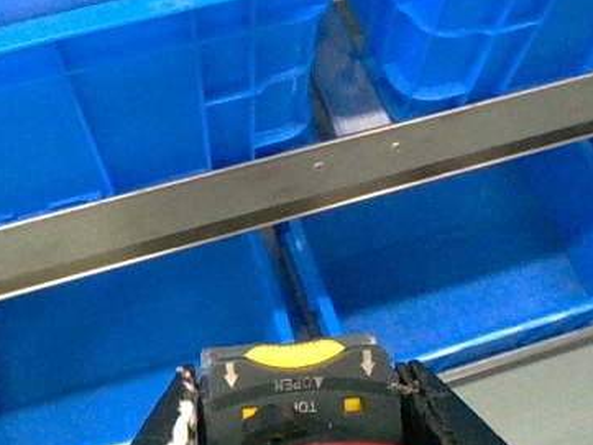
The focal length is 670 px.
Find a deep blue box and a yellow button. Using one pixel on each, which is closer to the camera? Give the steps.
Deep blue box: at (413, 288), depth ≈ 93.8 cm
Yellow button: at (306, 353), depth ≈ 9.1 cm
Compare the depths: 9.1 < 93.8
Closer to the camera: yellow button
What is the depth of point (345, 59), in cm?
45.2
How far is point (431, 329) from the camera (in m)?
0.912
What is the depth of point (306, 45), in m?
0.350
